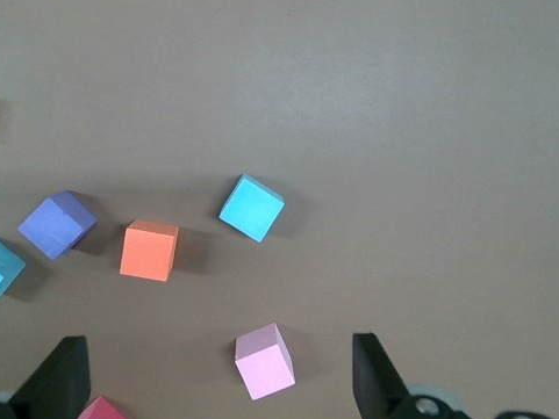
Question: The purple block at (263,355): how do the jaws need to move on all three axes to get there?
Options: right by 3.0cm / up by 21.6cm / forward by 38.8cm | right by 3.0cm / down by 21.6cm / forward by 38.8cm | left by 3.0cm / down by 21.6cm / forward by 38.8cm | left by 3.0cm / up by 21.6cm / forward by 38.8cm
Answer: right by 3.0cm / down by 21.6cm / forward by 38.8cm

Question: Is the orange block at (149,247) inside 93cm of the manipulator's finger tips?
Options: Yes | No
Answer: Yes

